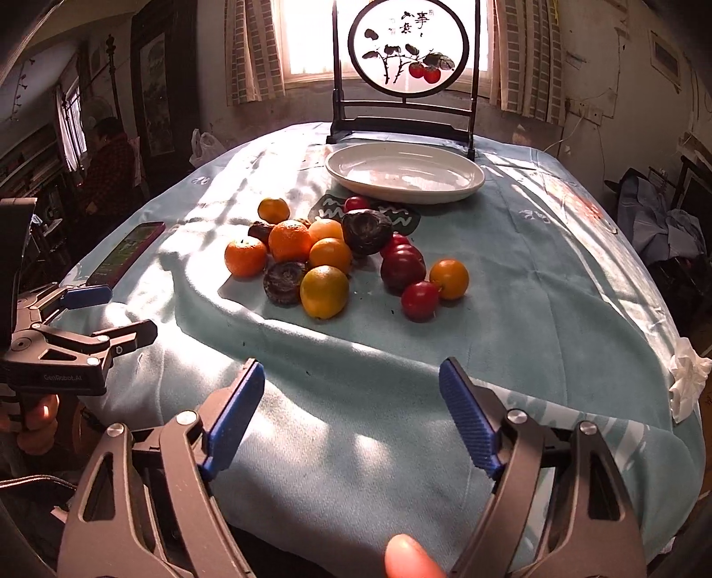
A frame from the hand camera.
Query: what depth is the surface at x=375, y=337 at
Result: about 20.6 cm
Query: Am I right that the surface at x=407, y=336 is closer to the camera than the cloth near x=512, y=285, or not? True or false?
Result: true
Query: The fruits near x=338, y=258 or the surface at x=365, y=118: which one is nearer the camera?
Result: the fruits near x=338, y=258
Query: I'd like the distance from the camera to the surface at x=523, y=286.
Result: about 23.6 cm
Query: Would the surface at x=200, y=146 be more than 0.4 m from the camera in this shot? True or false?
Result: true
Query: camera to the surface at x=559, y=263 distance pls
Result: about 25.1 cm
